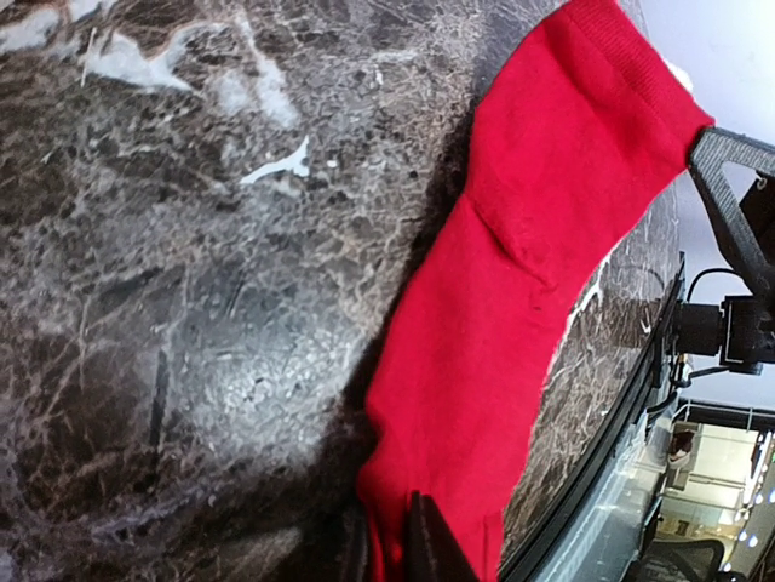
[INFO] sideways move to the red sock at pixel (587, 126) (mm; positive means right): 73
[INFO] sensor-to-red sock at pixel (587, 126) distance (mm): 128
